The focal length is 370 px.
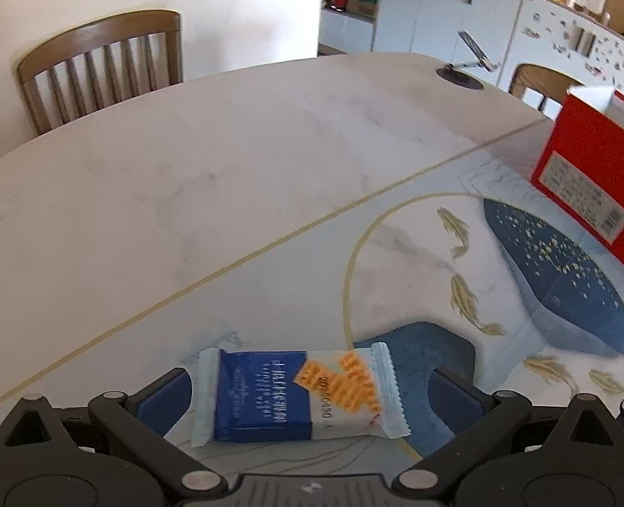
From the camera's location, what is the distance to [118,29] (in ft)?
2.340

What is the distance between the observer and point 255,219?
24.5cm

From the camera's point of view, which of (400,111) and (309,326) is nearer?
(309,326)

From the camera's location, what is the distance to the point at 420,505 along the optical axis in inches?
1.92

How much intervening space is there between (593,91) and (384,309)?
0.356 m

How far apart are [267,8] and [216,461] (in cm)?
122.3

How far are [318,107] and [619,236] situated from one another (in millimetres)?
329

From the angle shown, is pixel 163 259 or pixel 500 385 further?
pixel 163 259

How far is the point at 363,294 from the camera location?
0.210 m

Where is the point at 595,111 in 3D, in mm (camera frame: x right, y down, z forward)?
(243, -129, 232)

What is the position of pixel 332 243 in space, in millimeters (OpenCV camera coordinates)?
(13, -7, 236)

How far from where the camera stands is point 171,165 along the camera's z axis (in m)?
0.283

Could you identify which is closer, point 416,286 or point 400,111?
point 416,286

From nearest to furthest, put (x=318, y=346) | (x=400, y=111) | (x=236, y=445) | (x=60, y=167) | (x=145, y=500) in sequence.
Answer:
(x=145, y=500), (x=236, y=445), (x=318, y=346), (x=60, y=167), (x=400, y=111)

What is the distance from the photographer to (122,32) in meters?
0.725

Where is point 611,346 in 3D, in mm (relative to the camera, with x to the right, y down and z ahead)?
(217, 62, 195)

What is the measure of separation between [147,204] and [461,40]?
7.330ft

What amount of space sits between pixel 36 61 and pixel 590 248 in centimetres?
106.4

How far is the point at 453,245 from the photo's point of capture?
0.804 feet

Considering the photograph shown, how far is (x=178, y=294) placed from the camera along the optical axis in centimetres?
19.9

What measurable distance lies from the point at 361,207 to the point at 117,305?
0.576ft

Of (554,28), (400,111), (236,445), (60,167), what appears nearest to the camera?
(236,445)

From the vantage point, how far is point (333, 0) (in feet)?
7.742
